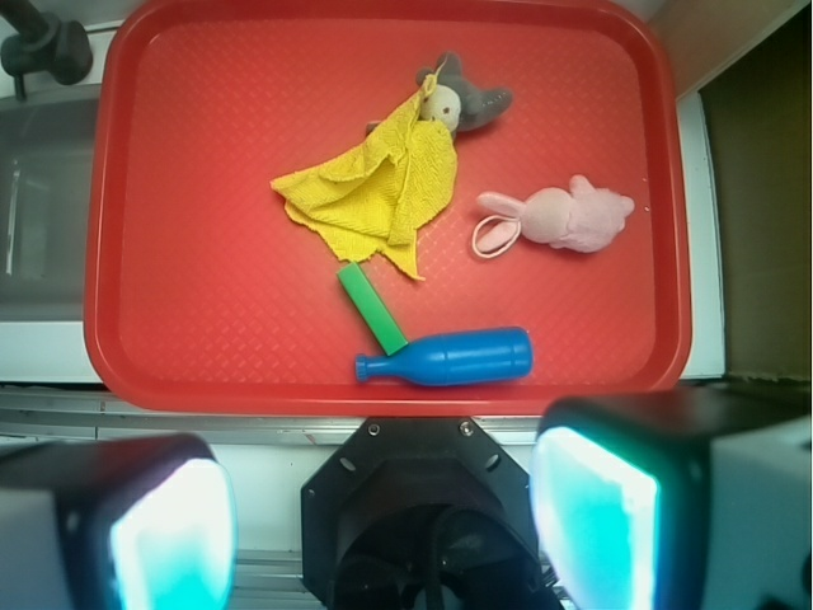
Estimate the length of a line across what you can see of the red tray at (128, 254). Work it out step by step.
Physical size ~ 40.0 cm
Opposite edges: (90, 208), (682, 208)
Size in the image = 682 - 90 = 592 px
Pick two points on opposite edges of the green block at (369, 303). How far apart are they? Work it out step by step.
Physical size ~ 6.1 cm
Opposite edges: (345, 267), (399, 350)
Size in the image = sqrt((399 - 345)**2 + (350 - 267)**2) = 99 px
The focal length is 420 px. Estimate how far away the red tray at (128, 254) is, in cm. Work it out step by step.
Depth = focal length * physical size / size in the image = 420 * 40.0 / 592 = 28.4 cm
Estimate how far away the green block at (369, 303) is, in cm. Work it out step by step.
Depth = focal length * physical size / size in the image = 420 * 6.1 / 99 = 25.9 cm
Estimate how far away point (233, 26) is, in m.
0.286
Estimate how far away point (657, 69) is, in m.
0.284
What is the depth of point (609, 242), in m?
0.262
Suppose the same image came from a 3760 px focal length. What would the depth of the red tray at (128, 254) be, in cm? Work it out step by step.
Depth = focal length * physical size / size in the image = 3760 * 40.0 / 592 = 254.1 cm
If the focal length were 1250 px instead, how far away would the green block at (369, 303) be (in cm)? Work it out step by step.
Depth = focal length * physical size / size in the image = 1250 * 6.1 / 99 = 77.0 cm
